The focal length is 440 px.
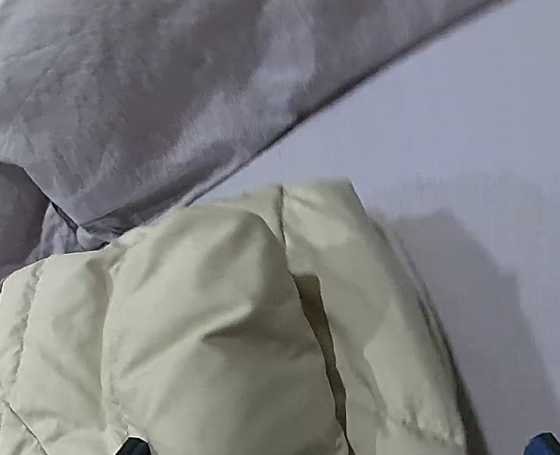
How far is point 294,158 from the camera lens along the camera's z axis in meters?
0.301

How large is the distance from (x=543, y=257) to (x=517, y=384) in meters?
0.054

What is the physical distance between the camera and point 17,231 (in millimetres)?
428

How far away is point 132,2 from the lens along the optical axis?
259 millimetres

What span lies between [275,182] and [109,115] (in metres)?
0.138

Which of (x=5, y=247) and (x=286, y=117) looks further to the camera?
(x=5, y=247)

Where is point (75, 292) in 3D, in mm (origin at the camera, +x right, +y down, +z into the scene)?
(-79, 21, 156)

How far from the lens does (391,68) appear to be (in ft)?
0.950

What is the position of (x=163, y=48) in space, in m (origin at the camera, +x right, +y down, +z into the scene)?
(-0.082, -0.125, 0.282)

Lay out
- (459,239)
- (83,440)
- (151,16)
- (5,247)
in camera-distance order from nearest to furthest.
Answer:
(83,440)
(459,239)
(151,16)
(5,247)

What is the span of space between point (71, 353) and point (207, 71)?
0.716 feet

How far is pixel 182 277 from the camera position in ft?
0.378

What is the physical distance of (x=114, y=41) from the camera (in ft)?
0.899

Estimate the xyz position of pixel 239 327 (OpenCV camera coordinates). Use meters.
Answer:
(-0.010, 0.025, 0.108)

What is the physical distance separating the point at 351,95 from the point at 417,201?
0.121m

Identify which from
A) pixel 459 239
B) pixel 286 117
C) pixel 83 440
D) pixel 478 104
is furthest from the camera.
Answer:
pixel 286 117

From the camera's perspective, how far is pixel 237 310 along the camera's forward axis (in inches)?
4.32

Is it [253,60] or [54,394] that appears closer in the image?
[54,394]

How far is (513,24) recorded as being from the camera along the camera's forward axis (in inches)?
9.47

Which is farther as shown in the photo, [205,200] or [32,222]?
[32,222]

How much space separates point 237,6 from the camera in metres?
0.268

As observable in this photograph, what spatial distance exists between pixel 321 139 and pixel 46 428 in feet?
0.766

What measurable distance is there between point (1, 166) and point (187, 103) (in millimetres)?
252
